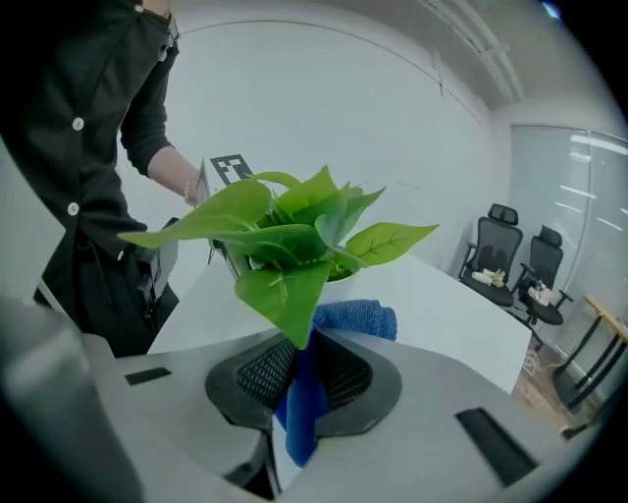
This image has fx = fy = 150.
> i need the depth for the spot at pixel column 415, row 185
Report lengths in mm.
about 907 millimeters
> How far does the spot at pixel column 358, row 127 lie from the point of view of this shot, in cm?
about 69 centimeters
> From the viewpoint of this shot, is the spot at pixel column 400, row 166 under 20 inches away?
no
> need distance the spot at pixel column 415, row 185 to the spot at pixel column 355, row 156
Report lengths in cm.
about 53 centimeters
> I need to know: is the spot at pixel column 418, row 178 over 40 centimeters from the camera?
yes
